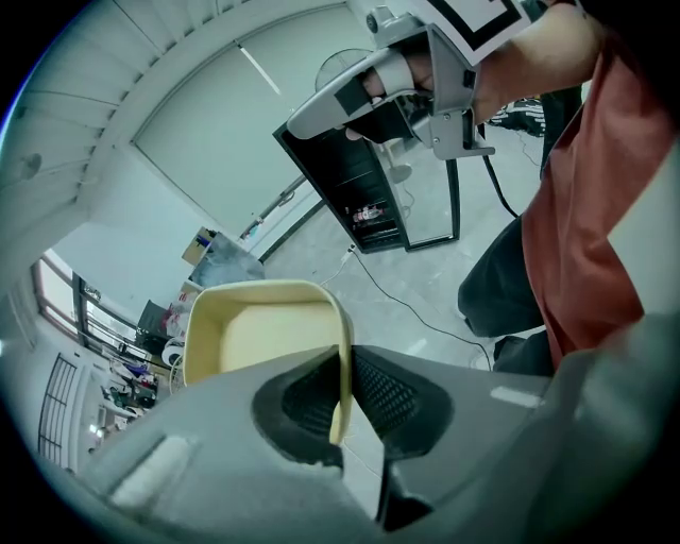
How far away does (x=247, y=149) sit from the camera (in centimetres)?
157.7

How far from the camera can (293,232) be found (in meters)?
2.303

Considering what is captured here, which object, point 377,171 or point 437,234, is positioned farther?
point 437,234

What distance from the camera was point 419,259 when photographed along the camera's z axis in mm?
1066

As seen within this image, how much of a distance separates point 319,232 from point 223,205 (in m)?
1.376

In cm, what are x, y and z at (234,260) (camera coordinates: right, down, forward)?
(-131.5, -9.0, 174.9)

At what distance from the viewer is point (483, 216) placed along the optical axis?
929mm

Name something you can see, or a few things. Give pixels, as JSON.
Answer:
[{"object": "tray", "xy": [260, 341]}]

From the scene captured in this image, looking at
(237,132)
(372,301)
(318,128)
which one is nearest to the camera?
(318,128)

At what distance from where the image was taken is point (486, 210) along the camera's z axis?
0.936 metres

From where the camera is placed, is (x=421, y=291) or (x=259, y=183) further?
(x=259, y=183)

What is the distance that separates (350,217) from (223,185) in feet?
5.931

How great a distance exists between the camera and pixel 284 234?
2.297m

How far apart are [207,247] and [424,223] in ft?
7.355

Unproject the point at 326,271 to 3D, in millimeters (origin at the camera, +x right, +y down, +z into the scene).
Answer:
(-143, 31, 1505)

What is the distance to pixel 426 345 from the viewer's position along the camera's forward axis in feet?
2.532

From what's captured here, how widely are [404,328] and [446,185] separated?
2.768ft

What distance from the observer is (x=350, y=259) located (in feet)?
4.642
